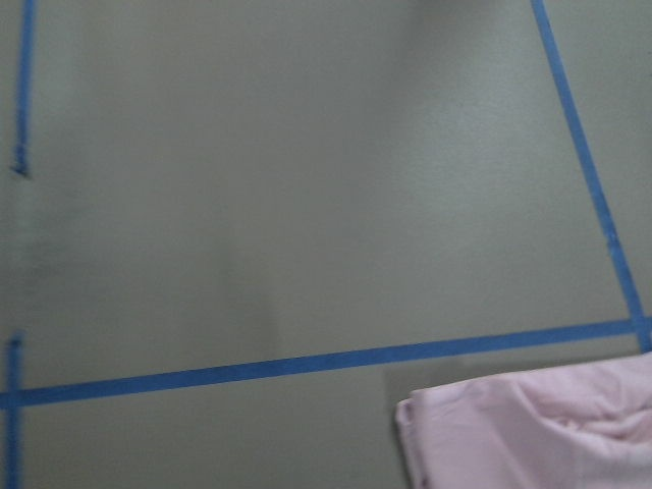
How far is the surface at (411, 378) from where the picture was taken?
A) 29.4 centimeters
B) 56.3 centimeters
A
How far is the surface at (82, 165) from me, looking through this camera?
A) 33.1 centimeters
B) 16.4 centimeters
A
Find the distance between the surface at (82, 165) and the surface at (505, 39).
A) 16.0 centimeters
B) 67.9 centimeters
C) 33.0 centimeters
C
